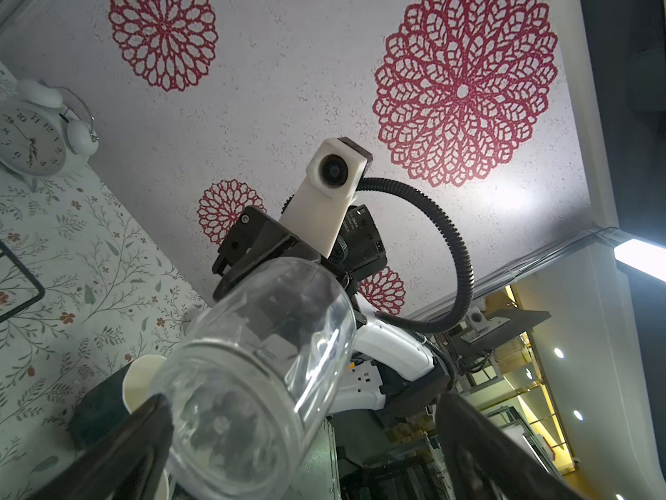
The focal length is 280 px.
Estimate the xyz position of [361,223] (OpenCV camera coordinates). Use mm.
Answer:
(27, -26, 293)

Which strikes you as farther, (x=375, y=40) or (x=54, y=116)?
(x=375, y=40)

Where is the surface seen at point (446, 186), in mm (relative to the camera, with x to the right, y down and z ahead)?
(269, -144, 700)

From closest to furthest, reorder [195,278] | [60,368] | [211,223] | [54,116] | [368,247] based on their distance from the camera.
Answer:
[368,247] → [60,368] → [54,116] → [211,223] → [195,278]

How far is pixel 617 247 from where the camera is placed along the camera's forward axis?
684 millimetres

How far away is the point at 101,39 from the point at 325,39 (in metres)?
0.446

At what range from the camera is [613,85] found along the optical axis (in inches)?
75.98

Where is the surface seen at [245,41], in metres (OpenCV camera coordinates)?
(-0.177, -0.390, 0.542)

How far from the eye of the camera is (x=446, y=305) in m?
0.807

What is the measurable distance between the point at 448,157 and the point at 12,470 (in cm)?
83.6

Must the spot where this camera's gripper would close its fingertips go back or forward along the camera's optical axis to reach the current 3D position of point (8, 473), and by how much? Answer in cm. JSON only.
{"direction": "forward", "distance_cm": 16.2}

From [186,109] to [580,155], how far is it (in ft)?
2.965

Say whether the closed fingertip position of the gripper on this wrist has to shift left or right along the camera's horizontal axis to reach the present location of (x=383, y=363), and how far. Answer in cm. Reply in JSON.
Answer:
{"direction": "right", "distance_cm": 8.2}

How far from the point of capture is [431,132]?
646 mm

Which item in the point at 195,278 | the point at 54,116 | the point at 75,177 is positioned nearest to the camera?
the point at 54,116

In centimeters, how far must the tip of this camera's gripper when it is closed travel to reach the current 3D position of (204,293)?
74.7

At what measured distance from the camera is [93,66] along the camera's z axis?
20.73 inches

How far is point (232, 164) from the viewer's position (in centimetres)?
62.8

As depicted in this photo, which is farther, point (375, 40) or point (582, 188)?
point (582, 188)

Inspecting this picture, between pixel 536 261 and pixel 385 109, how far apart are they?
21.47 inches

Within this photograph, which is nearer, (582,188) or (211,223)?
(211,223)

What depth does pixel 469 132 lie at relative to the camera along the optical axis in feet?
2.155

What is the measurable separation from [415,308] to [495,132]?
456 millimetres

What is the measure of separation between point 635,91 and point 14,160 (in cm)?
297.5

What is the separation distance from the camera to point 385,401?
0.466 metres

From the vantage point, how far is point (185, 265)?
0.710 metres

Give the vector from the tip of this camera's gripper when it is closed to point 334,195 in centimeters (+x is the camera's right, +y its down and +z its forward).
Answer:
(1.0, -8.8, 11.3)
